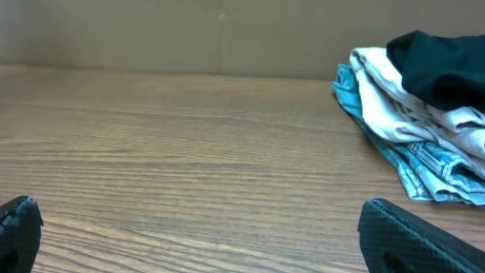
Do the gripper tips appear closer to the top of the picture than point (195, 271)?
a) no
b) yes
b) yes
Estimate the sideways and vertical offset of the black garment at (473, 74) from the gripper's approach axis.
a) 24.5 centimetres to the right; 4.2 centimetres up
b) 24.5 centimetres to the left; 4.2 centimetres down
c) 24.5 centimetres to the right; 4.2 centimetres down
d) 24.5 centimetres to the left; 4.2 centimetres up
c) 24.5 centimetres to the right; 4.2 centimetres down
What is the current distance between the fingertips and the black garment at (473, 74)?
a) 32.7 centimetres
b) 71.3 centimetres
a) 32.7 centimetres
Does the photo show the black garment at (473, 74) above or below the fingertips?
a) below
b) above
b) above
